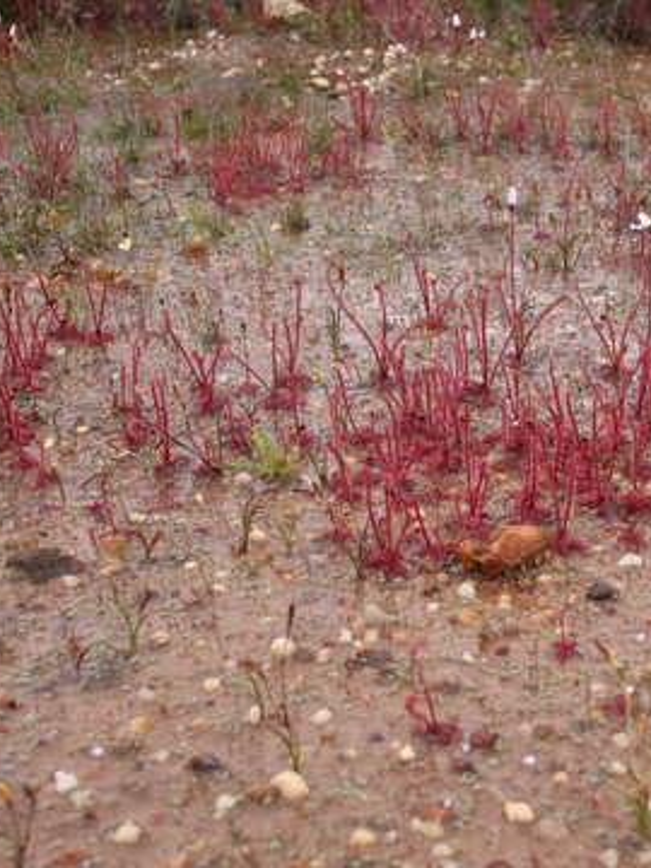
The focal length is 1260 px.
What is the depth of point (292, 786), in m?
3.236
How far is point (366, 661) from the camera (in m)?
3.708
